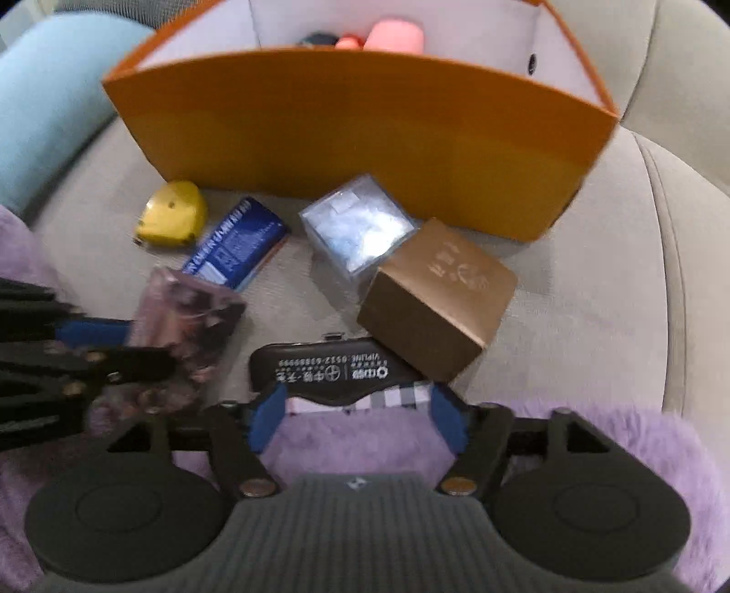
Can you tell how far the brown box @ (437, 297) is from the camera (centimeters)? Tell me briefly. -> In this image, the depth of the brown box @ (437, 297) is roughly 12.9 cm.
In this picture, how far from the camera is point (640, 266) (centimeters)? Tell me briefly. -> Relative to the camera, point (640, 266) sits at a depth of 19.1 cm.
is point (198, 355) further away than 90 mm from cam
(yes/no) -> Yes.
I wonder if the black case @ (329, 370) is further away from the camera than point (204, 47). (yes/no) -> No.
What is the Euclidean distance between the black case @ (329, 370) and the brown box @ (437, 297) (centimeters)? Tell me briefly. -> From the black case @ (329, 370) to the brown box @ (437, 297) it is 6.5 cm.
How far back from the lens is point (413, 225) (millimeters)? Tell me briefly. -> In this image, the depth of point (413, 225) is roughly 154 mm.
